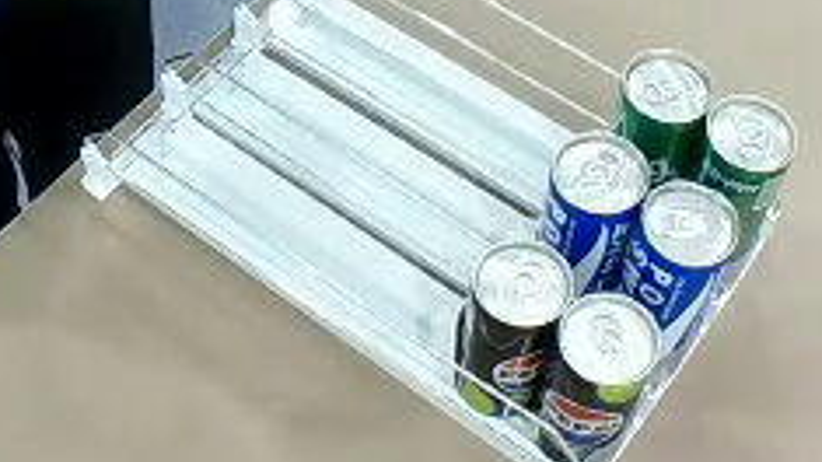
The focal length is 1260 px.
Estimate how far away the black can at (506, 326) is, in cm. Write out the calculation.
Real span: about 4.8 cm
Endpoints: (462, 311), (551, 343)
Span in pixels = sqrt((551 - 462)^2 + (343 - 311)^2) = 95 px
Distance = focal length * real span / span in pixels = 1260 * 4.8 / 95 = 63.7 cm
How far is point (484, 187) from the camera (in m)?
0.798
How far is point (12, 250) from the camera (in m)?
0.800
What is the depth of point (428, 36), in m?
0.874
